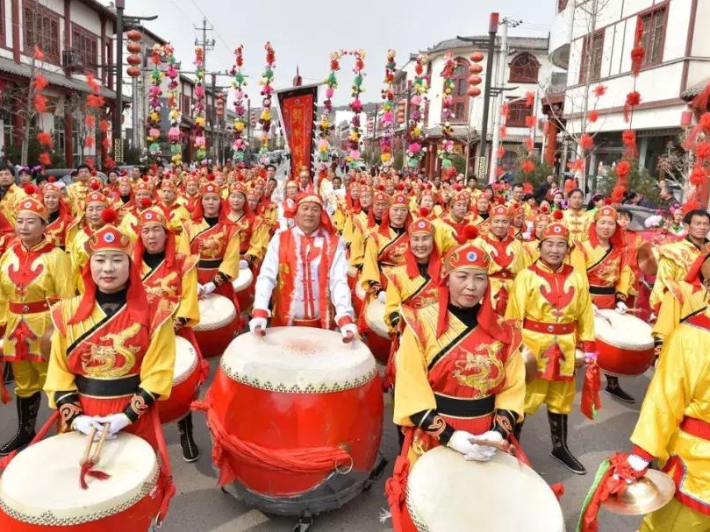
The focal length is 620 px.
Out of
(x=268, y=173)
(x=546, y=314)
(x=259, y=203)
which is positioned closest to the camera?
(x=546, y=314)

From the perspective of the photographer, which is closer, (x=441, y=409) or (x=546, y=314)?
(x=441, y=409)

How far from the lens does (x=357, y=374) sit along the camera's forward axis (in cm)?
332

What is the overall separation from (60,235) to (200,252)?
182cm

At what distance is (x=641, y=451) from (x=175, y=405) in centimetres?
254

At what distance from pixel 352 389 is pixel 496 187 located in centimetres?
1196

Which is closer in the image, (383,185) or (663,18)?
(383,185)

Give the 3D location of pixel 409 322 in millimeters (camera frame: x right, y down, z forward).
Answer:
(265, 281, 3066)

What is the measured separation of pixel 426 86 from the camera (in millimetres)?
22791

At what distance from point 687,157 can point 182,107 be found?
1604 inches

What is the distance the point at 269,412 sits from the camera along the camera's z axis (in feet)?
10.6

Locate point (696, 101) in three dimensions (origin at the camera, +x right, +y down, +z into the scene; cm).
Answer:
(773, -375, 1459)

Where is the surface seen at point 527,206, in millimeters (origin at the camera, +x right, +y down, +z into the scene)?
(2770, -966, 10212)

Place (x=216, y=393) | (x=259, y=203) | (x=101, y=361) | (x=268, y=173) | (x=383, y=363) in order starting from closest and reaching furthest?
(x=101, y=361) < (x=216, y=393) < (x=383, y=363) < (x=259, y=203) < (x=268, y=173)

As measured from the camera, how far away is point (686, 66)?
663 inches

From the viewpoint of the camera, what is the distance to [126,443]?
2.75m

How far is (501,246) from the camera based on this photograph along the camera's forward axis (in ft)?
21.2

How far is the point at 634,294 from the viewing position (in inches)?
247

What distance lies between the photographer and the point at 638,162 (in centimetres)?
1768

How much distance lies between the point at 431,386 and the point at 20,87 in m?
19.9

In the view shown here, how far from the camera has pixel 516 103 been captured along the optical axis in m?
36.9

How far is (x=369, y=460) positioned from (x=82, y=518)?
1.64 meters

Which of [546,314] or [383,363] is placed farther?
[383,363]
